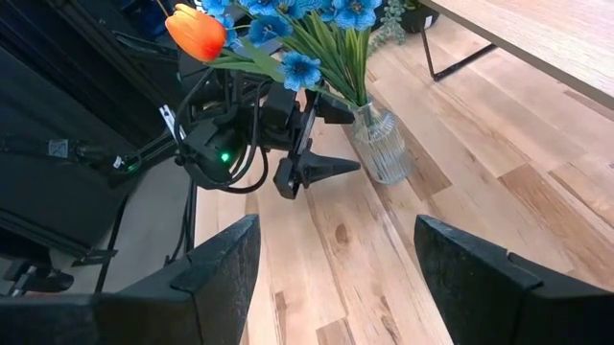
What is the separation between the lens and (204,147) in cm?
37.6

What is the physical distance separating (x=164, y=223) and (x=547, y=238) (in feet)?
6.949

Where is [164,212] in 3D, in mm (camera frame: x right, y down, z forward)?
(-1010, 272, 2106)

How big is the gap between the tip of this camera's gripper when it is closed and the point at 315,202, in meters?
0.360

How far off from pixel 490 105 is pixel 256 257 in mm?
439

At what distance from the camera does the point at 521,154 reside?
1.203 feet

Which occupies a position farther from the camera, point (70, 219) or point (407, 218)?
point (70, 219)

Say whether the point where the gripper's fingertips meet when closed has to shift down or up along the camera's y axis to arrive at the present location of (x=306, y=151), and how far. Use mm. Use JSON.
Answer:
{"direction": "up", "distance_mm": 44}

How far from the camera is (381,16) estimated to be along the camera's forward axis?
690mm

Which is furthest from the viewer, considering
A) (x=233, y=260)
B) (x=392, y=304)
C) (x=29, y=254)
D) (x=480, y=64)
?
(x=29, y=254)

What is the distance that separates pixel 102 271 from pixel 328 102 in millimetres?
2260

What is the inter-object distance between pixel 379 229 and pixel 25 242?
9.123 feet

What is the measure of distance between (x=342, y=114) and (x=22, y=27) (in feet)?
8.604

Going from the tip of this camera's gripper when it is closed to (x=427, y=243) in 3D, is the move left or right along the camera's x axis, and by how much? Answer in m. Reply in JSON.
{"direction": "right", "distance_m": 0.024}

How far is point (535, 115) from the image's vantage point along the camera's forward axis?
389 mm

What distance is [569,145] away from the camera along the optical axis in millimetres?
348

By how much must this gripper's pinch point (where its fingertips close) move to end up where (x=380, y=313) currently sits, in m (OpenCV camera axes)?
(0.061, 0.133, 0.222)

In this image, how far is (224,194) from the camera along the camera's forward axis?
0.583 metres

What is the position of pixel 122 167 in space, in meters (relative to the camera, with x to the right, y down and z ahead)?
(-0.496, -0.013, 0.803)

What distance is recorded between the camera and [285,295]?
1.300 feet

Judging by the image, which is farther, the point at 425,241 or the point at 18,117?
the point at 18,117

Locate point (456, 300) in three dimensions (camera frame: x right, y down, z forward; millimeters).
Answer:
(37, 33, 81)

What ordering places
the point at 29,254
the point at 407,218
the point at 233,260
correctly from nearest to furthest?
the point at 233,260 < the point at 407,218 < the point at 29,254

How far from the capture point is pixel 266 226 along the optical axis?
48.3 cm

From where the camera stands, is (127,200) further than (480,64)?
Yes

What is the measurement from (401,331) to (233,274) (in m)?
0.291

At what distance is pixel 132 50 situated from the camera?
618 mm
